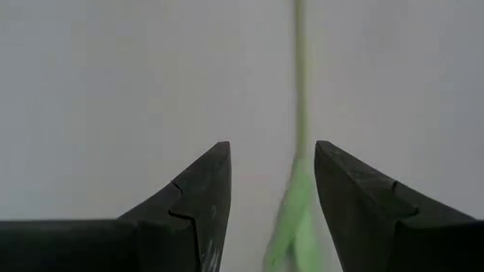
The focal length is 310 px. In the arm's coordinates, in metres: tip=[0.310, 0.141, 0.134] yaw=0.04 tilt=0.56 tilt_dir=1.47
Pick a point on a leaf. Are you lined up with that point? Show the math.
Leaf: at (292, 226)
Where the gripper would land: (242, 160)
Offset right in the picture ≈ 0.039 m
Offset up in the picture ≈ -0.050 m
Picture right, in the arm's axes = (cos(yaw), sin(yaw)) = (cos(0.04), sin(0.04)) = (0.999, 0.040)
Picture up, in the arm's axes = (-sin(yaw), cos(yaw)) = (-0.040, 0.999)
Move = offset right × picture right + offset up × picture up = 0.039 × (0.999, 0.040) + (-0.050) × (-0.040, 0.999) = (0.041, -0.048) m
New position = tip + move = (0.310, 0.141) + (0.041, -0.048) = (0.351, 0.093) m
Distance to move = √(0.041² + (-0.048)²) = 0.063 m
Lined up (within 0.02 m)? 0.063 ≥ 0.02, so no
